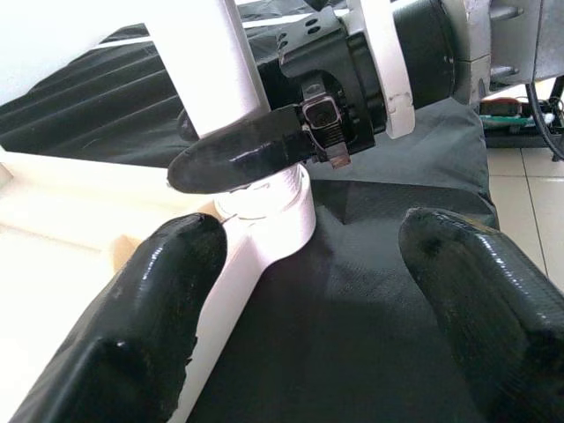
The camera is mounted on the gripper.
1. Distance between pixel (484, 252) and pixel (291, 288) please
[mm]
146 millimetres
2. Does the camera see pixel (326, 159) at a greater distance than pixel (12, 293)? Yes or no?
no
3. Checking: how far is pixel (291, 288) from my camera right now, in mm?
206 millimetres
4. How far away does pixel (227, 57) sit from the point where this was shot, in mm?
132 millimetres
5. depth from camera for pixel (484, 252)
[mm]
68 millimetres
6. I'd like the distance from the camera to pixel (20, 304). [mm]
227 millimetres
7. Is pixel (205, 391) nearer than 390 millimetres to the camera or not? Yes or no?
yes
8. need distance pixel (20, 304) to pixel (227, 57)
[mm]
211 millimetres
